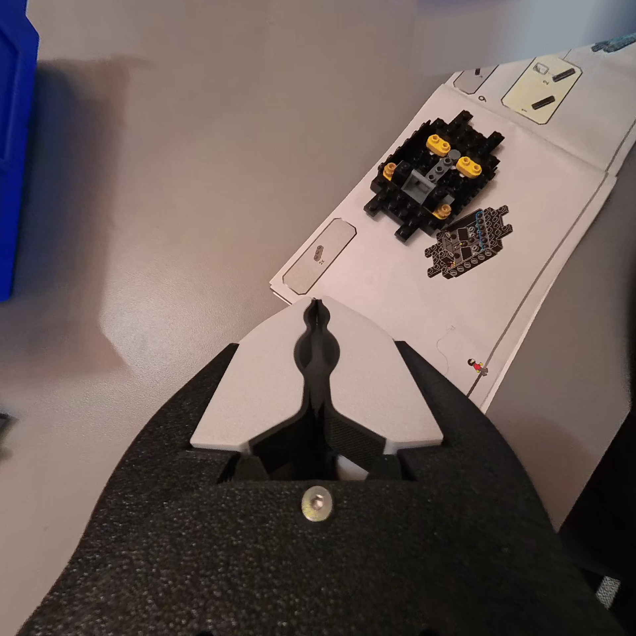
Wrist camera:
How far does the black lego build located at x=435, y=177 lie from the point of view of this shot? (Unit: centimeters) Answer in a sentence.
From the lens, the black lego build located at x=435, y=177 is about 16.5 cm away.
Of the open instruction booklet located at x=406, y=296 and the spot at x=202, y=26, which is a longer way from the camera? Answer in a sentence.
Of the open instruction booklet located at x=406, y=296 and the spot at x=202, y=26, the more remote from the camera is the spot at x=202, y=26.
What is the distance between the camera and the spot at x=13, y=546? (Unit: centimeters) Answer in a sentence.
The spot at x=13, y=546 sits 11.5 cm from the camera.
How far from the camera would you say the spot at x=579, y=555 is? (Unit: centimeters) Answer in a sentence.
The distance between the lens and the spot at x=579, y=555 is 12.6 cm.
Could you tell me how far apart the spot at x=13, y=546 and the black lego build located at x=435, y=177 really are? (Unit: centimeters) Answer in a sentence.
Going straight from the spot at x=13, y=546 to the black lego build located at x=435, y=177 covers 28.0 cm.
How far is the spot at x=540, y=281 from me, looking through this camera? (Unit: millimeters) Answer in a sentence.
The spot at x=540, y=281 lies at roughly 155 mm from the camera.
